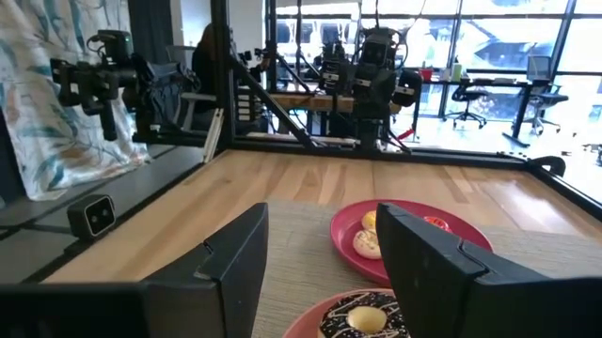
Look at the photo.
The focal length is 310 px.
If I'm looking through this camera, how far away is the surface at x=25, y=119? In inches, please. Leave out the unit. 88.6
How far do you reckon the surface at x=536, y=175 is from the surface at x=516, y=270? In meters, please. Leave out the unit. 0.752
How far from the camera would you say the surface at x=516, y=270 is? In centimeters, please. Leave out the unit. 6.1
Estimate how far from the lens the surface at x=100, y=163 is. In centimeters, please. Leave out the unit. 287.4
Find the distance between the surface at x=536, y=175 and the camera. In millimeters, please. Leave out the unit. 652
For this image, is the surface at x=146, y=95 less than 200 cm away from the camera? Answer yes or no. Yes
